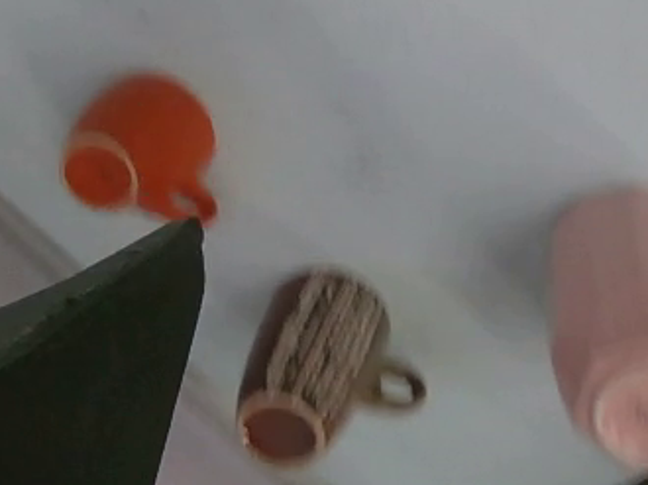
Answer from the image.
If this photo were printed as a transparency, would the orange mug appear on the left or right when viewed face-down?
Right

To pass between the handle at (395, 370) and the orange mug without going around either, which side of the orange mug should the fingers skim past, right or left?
Right

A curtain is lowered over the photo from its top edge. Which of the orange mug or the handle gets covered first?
The orange mug

